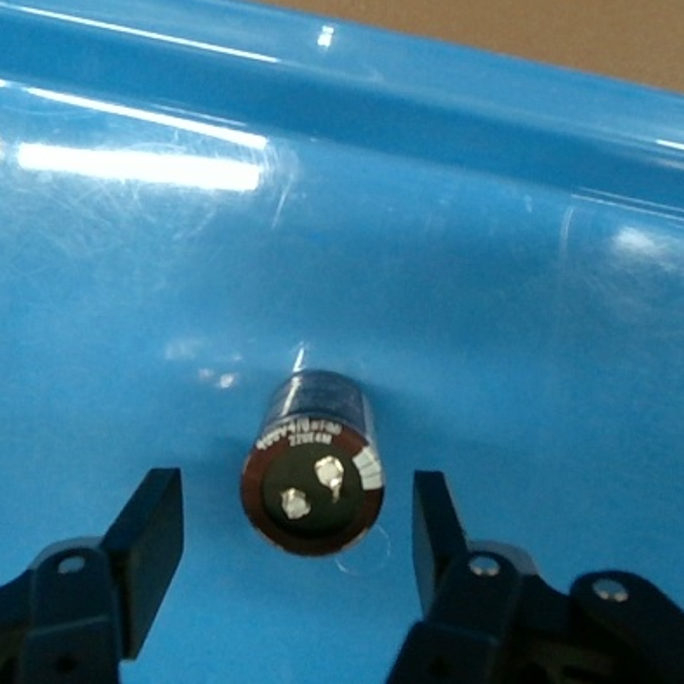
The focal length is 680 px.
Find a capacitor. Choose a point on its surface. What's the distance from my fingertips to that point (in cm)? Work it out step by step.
Where the fingertips would meet: pixel (294, 529), depth: about 16.4 cm
Capacitor: pixel (315, 462), depth: about 13.6 cm
Forward = object depth - fingertip depth = 13.6 - 16.4 = -2.8 cm
Right of the fingertips: about 0.6 cm
Down from the fingertips: about -2.4 cm
Distance = sqrt(forward^2 + right^2 + down^2) = sqrt((-2.8)^2 + 0.6^2 + (-2.4)^2) = 3.7 cm
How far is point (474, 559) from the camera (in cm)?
11.7
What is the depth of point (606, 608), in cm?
10.2
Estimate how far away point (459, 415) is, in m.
0.188
